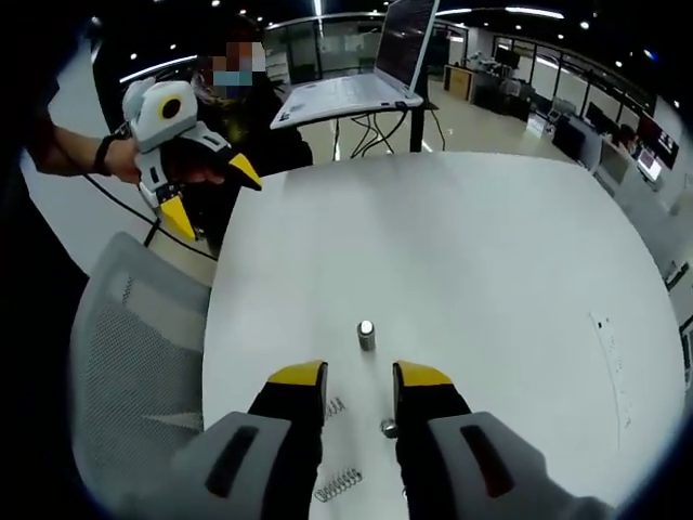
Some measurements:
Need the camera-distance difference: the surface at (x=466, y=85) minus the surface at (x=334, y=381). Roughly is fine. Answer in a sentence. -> Measured from the camera, the surface at (x=466, y=85) sits behind the surface at (x=334, y=381) by 2854 millimetres.
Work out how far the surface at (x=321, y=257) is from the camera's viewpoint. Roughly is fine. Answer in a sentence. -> From the look of it, the surface at (x=321, y=257) is 313 millimetres from the camera.
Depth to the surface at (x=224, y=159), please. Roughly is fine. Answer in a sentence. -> The image puts the surface at (x=224, y=159) at a depth of 194 millimetres.
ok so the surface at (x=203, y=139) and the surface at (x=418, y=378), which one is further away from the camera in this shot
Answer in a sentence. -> Looking at the surface at (x=203, y=139) and the surface at (x=418, y=378), the one further back is the surface at (x=203, y=139).
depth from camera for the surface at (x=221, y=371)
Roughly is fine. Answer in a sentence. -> The surface at (x=221, y=371) has a depth from the camera of 223 millimetres.
